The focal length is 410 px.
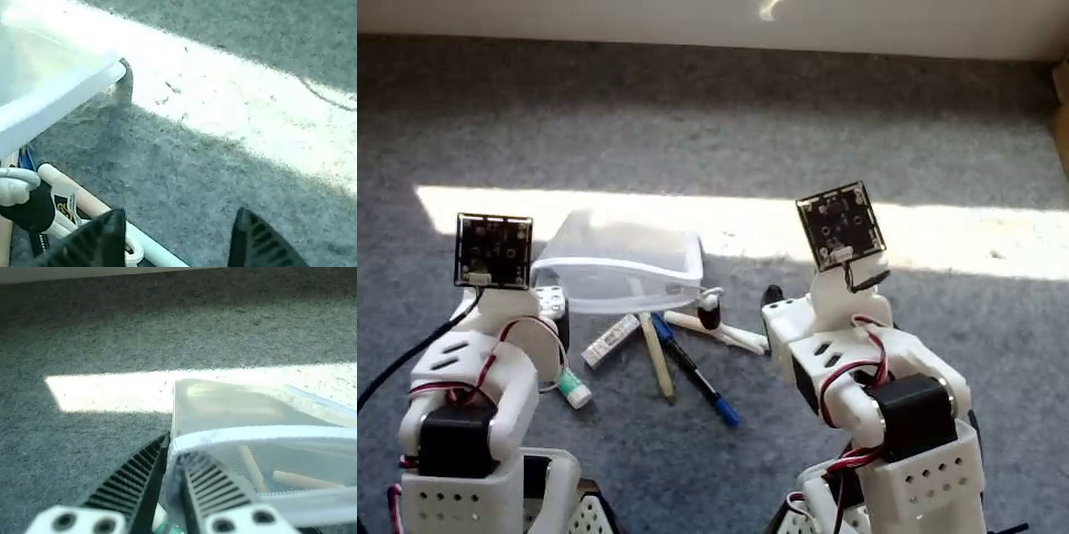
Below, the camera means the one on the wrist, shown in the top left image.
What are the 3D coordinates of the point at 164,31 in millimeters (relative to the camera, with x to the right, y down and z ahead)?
(-12, -82, 333)

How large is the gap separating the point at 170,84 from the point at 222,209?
101mm

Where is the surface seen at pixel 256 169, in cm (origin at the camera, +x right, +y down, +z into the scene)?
(5.4, 2.5, 29.2)

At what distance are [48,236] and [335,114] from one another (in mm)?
220

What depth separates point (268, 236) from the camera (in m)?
0.113

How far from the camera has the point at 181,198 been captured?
28.0cm

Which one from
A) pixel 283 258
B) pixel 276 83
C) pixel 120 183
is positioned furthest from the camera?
pixel 276 83

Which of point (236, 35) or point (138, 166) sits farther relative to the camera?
point (236, 35)

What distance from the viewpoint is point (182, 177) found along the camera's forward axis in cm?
28.6

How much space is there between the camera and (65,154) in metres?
0.287

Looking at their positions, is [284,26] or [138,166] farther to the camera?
[284,26]

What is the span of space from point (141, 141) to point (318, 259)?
0.463 feet

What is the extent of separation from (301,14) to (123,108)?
6.54 inches

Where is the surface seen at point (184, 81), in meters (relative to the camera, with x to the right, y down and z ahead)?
(0.004, -0.040, 0.316)

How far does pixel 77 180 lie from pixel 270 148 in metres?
0.137

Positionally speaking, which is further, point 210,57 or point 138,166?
point 210,57

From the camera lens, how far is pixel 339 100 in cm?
31.6

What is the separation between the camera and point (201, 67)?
32.2 centimetres

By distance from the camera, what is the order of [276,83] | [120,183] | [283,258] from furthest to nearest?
1. [276,83]
2. [120,183]
3. [283,258]

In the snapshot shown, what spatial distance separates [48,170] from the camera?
0.892ft

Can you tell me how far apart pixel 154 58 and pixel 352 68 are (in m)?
0.153

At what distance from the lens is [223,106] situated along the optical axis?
30.9cm

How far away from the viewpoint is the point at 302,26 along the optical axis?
1.119ft
